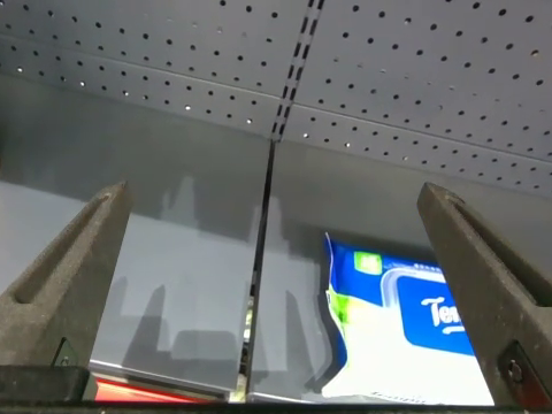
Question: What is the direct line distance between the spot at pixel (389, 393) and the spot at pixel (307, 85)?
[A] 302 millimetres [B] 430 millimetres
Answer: A

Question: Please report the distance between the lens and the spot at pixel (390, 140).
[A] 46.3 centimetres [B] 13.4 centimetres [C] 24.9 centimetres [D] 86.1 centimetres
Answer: A

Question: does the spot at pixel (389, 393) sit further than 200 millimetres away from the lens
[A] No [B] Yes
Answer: B

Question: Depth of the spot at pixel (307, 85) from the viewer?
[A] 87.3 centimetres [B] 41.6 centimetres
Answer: B

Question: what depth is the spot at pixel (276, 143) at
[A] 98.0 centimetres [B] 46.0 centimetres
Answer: B

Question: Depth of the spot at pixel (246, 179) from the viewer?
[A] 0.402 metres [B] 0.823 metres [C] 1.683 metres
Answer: A

